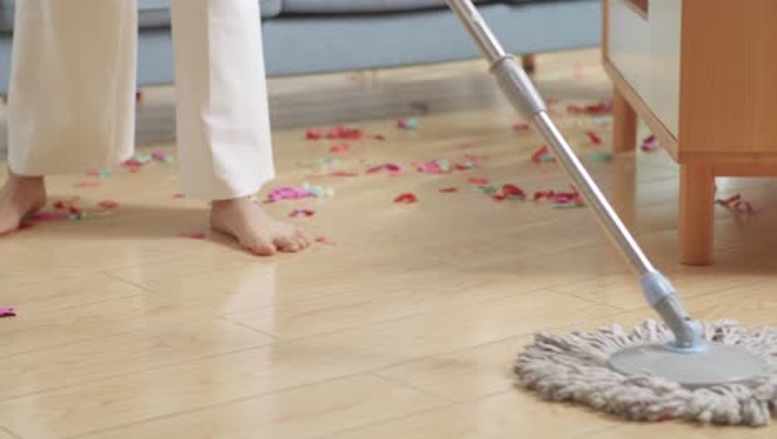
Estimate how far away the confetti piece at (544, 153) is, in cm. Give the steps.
Endpoints: (530, 158), (554, 158)
Real size ≈ 4.6 cm
Apparent size = 554 − 530 = 24 px
Focal length ≈ 1350 px
Distance = focal length × real size ÷ apparent size = 1350 × 4.6 ÷ 24 = 258.7 cm
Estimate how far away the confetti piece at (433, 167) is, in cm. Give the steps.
Endpoints: (415, 166), (451, 166)
Real size ≈ 6.8 cm
Apparent size = 451 − 415 = 36 px
Distance = focal length × real size ÷ apparent size = 1350 × 6.8 ÷ 36 = 255.0 cm
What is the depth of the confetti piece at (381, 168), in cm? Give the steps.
Endpoints: (365, 170), (400, 168)
Real size ≈ 6.5 cm
Apparent size = √((400 − 365)² + (170 − 168)²) = 35 px
Distance = focal length × real size ÷ apparent size = 1350 × 6.5 ÷ 35 = 250.7 cm
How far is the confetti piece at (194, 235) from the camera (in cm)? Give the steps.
Endpoints: (182, 235), (207, 235)
Real size ≈ 3.7 cm
Apparent size = 207 − 182 = 25 px
Distance = focal length × real size ÷ apparent size = 1350 × 3.7 ÷ 25 = 199.8 cm
